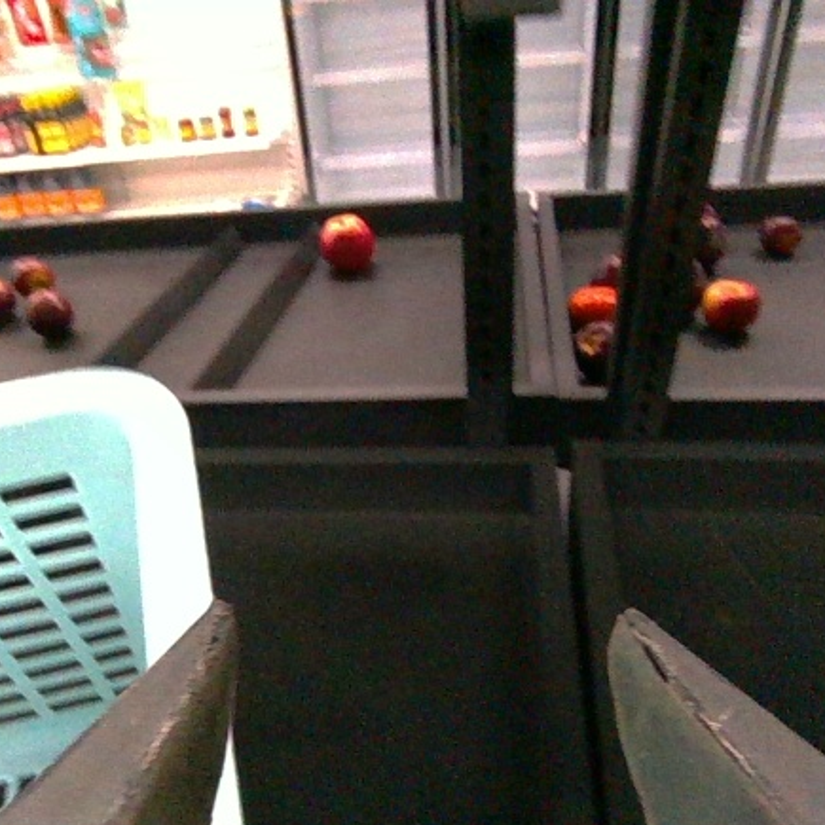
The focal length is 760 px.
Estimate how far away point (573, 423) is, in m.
0.858
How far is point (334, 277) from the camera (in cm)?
140.9
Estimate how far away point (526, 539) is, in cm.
78.1
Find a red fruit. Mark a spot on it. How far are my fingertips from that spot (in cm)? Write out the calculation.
Where the fingertips would meet: pixel (423, 633), depth ≈ 10.0 cm
Red fruit: pixel (349, 241), depth ≈ 137.8 cm
Ahead = object depth - fingertip depth = 137.8 - 10.0 = 127.8 cm
Right of the fingertips ≈ -3.4 cm
Down from the fingertips ≈ -42.9 cm
Straight-line distance = √(ahead² + right² + down²) = √(127.8² + (-3.4)² + (-42.9)²) = 134.9 cm
